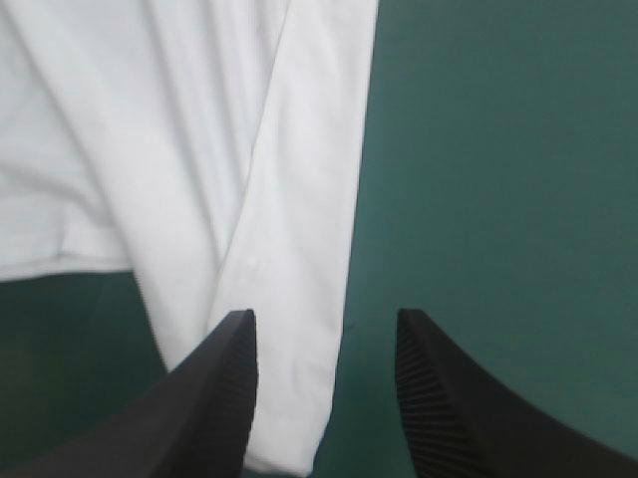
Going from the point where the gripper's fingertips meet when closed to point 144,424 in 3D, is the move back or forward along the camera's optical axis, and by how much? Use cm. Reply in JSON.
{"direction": "back", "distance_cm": 5.0}

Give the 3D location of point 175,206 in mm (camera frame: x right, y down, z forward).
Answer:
(-91, -6, 315)

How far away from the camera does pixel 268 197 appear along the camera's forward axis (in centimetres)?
31.0

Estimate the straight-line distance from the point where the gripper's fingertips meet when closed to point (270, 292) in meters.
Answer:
0.17

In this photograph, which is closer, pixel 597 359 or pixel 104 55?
pixel 597 359

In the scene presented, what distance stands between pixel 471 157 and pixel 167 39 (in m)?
0.23

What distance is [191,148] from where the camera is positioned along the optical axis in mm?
327

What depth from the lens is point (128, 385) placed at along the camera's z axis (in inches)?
11.25

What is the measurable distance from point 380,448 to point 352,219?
129 mm

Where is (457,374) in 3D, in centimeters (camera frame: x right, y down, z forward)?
(2.4, 2.8, 8.7)

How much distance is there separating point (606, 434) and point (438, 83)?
0.758 feet

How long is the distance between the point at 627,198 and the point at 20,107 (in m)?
0.40

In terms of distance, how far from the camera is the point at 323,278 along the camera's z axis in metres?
0.29

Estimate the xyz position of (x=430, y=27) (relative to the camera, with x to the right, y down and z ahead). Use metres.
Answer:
(0.080, -0.134, 0.352)

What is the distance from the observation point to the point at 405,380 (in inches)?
4.32

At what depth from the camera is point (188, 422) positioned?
0.07 meters

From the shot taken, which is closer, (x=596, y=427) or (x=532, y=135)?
(x=596, y=427)

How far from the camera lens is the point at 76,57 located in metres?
0.35

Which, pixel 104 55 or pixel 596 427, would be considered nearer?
pixel 596 427

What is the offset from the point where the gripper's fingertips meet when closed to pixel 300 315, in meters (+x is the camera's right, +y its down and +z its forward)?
(-0.011, 0.025, 0.161)

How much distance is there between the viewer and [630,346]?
27.6cm

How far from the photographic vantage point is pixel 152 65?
350 millimetres

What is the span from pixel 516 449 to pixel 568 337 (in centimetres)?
24.6

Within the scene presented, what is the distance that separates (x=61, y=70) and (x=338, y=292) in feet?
0.83

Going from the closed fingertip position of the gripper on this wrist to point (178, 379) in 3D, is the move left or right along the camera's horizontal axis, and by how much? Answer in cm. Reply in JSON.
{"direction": "left", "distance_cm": 2.6}
